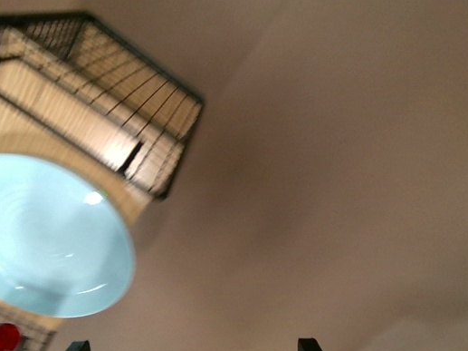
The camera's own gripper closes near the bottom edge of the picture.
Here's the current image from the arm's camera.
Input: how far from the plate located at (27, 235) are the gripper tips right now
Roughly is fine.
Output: ~25 centimeters
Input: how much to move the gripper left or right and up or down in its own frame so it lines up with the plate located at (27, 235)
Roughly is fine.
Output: 17 centimeters to the left / 2 centimeters up
